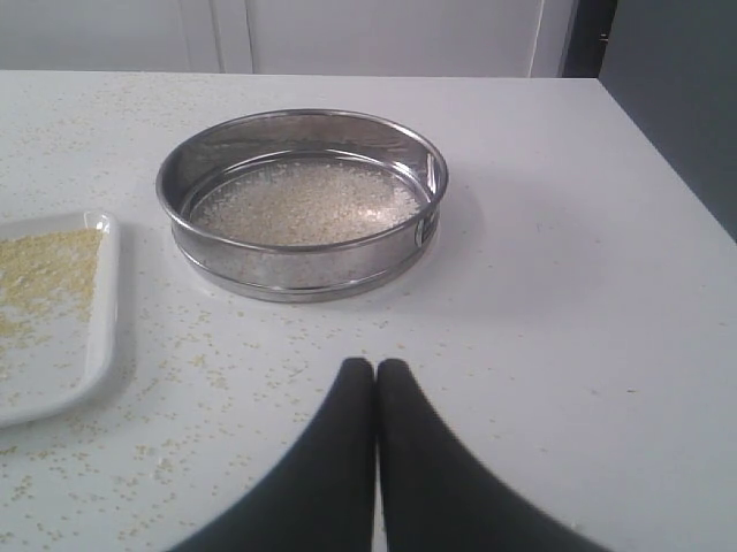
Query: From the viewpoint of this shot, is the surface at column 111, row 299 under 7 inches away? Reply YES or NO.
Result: NO
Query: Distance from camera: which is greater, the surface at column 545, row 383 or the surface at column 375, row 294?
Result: surface at column 375, row 294
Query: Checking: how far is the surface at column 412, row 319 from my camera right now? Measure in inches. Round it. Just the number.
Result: 14
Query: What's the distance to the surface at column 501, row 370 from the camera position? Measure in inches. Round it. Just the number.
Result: 12
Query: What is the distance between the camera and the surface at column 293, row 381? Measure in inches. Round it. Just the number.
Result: 12
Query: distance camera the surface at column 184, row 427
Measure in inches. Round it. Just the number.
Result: 11
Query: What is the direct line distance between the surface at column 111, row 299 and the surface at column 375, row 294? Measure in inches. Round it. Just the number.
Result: 6
